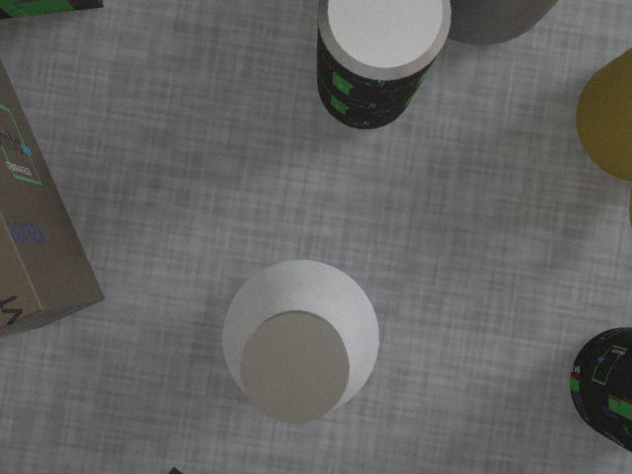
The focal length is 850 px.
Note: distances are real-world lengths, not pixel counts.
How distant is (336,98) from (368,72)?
7.4 cm

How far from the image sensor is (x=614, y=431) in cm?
39.7

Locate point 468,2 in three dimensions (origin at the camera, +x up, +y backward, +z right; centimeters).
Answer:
(11.1, -40.3, 7.2)

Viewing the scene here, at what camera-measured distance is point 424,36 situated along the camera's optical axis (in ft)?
1.092

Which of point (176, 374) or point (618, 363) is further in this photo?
point (176, 374)

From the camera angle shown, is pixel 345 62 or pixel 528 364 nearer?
pixel 345 62

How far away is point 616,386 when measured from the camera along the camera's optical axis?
1.275 feet

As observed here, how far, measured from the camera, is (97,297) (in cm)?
44.8

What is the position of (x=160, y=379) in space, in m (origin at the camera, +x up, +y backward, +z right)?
(-0.078, -0.462, -0.085)

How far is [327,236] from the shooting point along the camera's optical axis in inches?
18.30

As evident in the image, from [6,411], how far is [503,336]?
27.3cm

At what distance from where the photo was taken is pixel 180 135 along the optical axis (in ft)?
1.530

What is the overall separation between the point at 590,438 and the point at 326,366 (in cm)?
28.1

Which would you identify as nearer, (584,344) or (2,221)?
(2,221)

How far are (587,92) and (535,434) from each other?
18.6 cm

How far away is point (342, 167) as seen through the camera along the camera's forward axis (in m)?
0.466

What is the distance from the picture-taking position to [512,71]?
0.467 metres
